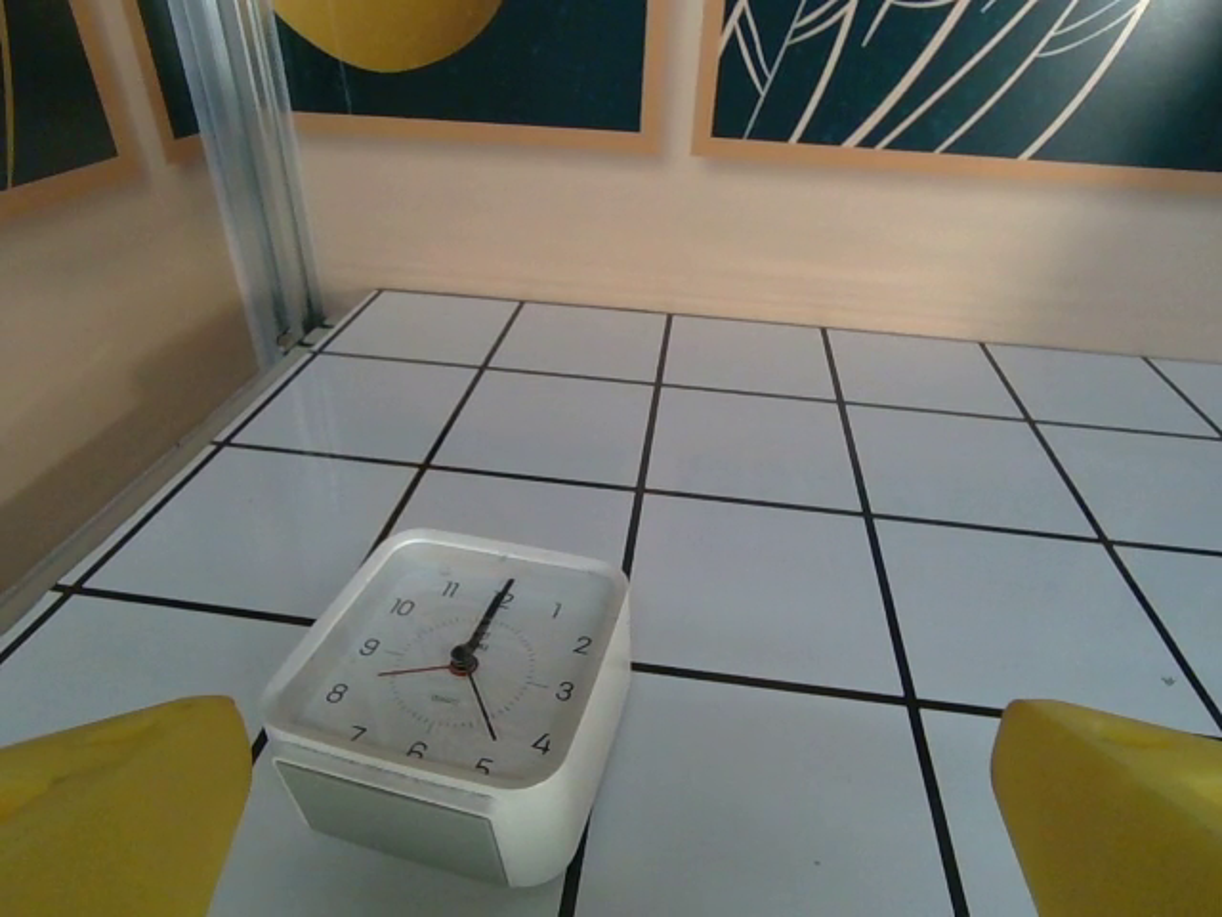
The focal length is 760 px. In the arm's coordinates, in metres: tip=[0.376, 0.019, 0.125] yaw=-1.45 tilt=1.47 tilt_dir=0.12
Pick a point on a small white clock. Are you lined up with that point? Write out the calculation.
Small white clock: at (449, 707)
Going straight down, the gripper lands: below the image
Error right in the image ≈ -0.040 m
Error up in the image ≈ 0.069 m
Image right, in the arm's axes = (cos(yaw), sin(yaw)) = (cos(-1.45), sin(-1.45)) = (0.121, -0.993)
Image up, in the arm's axes = (-sin(yaw), cos(yaw)) = (0.993, 0.121)
Move = error right · image right + error up · image up = -0.040 · (0.121, -0.993) + 0.069 · (0.993, 0.121) = (0.064, 0.048) m
Goal = tip + move = (0.376, 0.019) + (0.064, 0.048) = (0.440, 0.067) m
Length of the move = √(0.064² + 0.048²) = 0.080 m
Lined up (within 0.02 m)? 0.080 ≥ 0.02, so no
